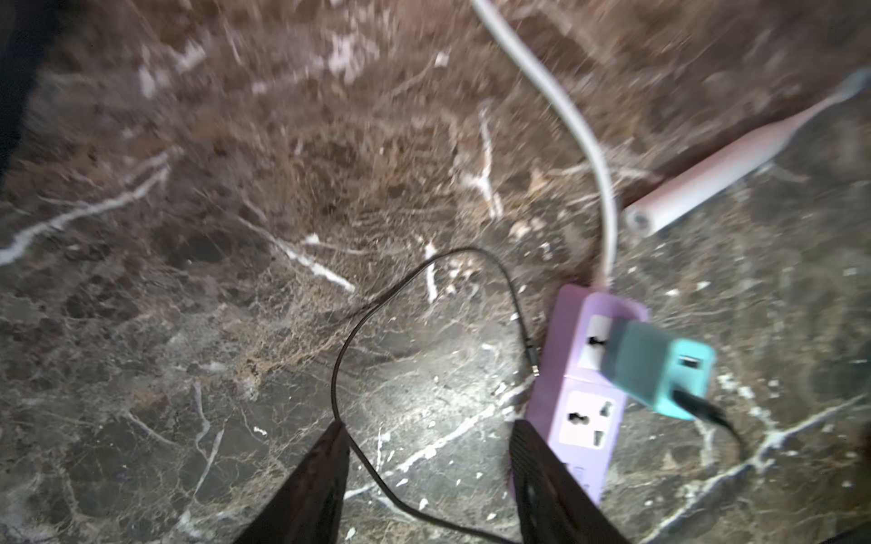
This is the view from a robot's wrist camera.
Question: If the robot shifts sideways to the camera's left, does it go toward or away from the purple power strip?
Answer: Away from.

Question: To set a cup down as far from the purple power strip as possible, which side of the image should it go on, left or right?
Answer: Left.

Question: Should a planner that only sees the left half of the picture be able to grasp the teal adapter?
Answer: No.

Question: If this photo were cut into a left photo and a right photo, which one, right or left, would the teal adapter mostly fit into?
Answer: Right.

